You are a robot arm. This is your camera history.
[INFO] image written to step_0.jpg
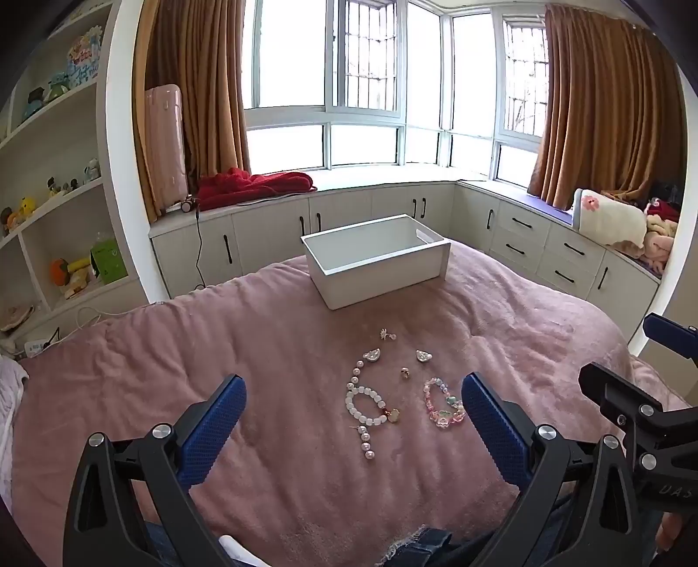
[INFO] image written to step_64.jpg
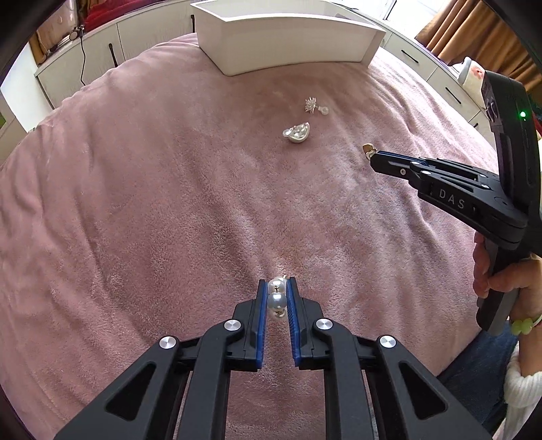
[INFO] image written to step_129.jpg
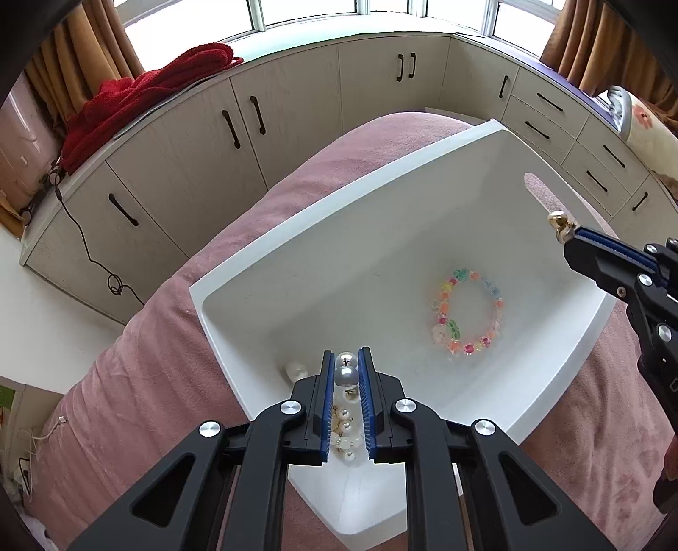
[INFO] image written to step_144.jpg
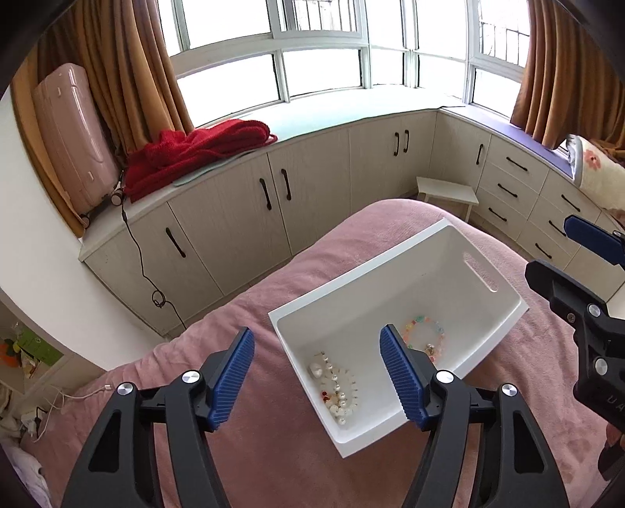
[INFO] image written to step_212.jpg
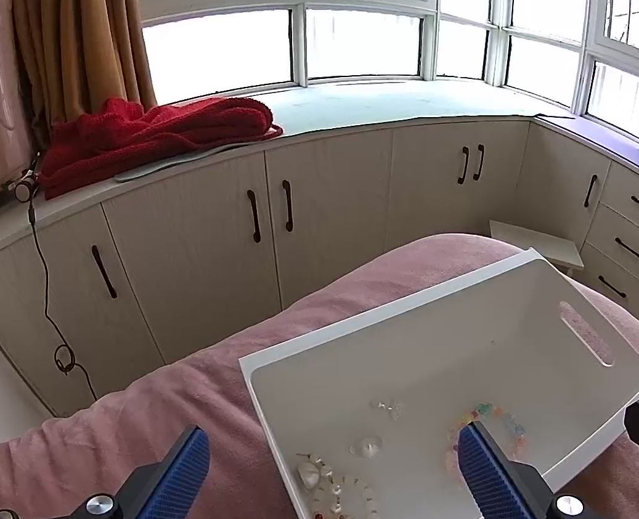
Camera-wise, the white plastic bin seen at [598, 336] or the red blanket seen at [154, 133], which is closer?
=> white plastic bin
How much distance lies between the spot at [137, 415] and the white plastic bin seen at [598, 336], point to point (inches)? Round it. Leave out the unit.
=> 18
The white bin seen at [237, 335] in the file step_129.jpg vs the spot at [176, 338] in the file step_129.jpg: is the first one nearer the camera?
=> yes
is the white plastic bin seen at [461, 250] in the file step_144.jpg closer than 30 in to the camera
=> yes
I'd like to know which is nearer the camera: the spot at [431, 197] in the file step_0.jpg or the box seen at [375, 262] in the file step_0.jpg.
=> box seen at [375, 262] in the file step_0.jpg
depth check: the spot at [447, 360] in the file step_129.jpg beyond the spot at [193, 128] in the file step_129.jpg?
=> no
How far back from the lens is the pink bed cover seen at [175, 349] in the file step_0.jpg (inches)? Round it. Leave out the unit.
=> 18
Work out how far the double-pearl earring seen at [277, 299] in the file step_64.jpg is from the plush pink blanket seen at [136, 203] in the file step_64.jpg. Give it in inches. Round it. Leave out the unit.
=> 6
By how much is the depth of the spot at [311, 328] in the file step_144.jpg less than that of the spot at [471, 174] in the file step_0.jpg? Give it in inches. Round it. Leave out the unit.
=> 63
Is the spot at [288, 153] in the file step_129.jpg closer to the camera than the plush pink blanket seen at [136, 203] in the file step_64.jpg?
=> no
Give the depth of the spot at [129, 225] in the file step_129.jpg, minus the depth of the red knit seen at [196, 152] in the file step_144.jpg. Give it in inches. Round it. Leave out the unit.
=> -5
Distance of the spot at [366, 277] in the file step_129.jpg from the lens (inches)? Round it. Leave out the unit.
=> 9
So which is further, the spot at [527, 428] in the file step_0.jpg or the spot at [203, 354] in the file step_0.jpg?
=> spot at [203, 354] in the file step_0.jpg
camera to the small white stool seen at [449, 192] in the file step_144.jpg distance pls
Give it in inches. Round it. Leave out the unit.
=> 43
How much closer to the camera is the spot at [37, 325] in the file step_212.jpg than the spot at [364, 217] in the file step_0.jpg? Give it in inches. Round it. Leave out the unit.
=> 28
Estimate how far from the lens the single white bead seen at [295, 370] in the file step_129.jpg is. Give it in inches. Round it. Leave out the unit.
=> 8
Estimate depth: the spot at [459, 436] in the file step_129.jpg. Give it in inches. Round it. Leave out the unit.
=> 3
